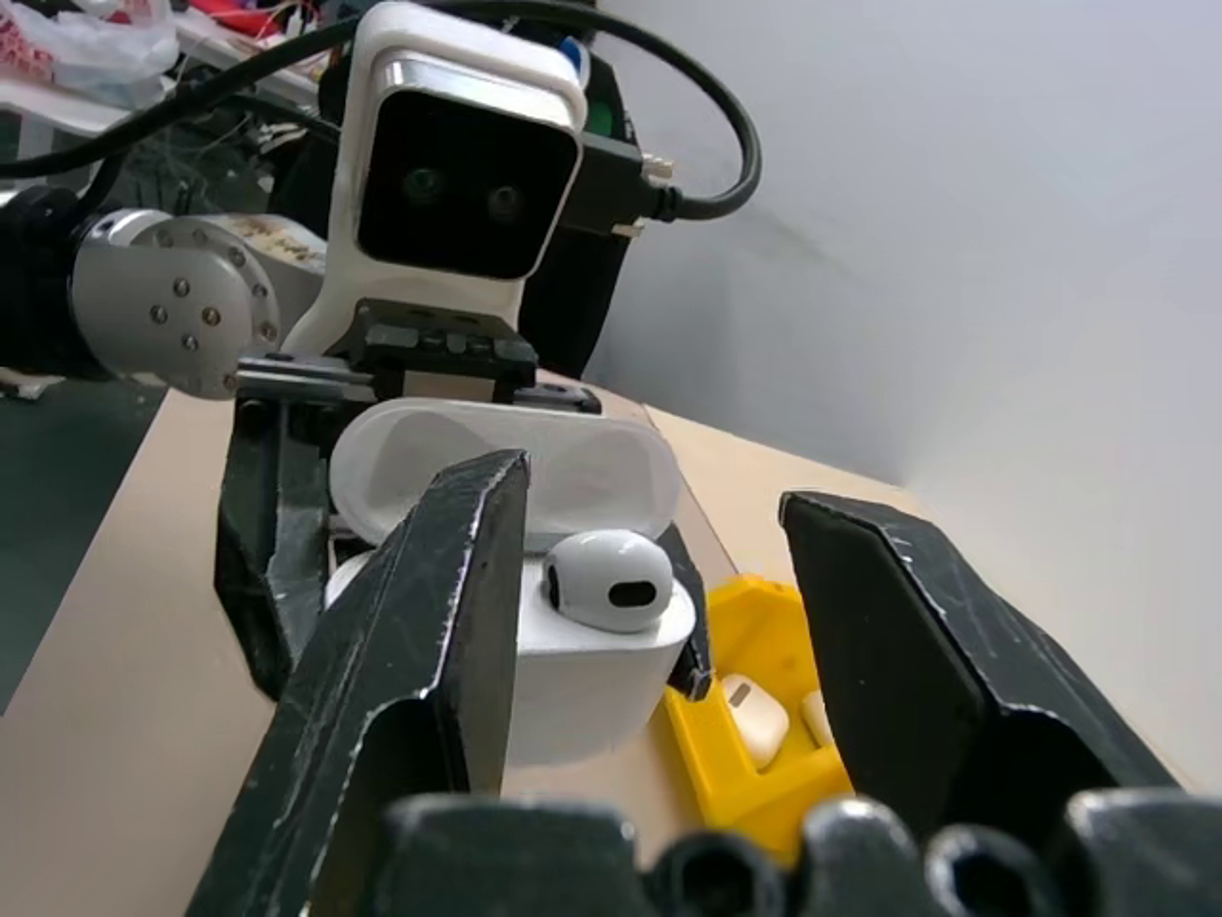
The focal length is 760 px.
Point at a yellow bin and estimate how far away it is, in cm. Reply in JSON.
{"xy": [757, 619], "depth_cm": 38.1}
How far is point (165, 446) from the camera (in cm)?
39.1
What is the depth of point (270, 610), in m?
0.106
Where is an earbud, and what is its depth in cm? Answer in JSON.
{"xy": [608, 577], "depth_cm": 10.8}
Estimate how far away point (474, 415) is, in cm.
11.6
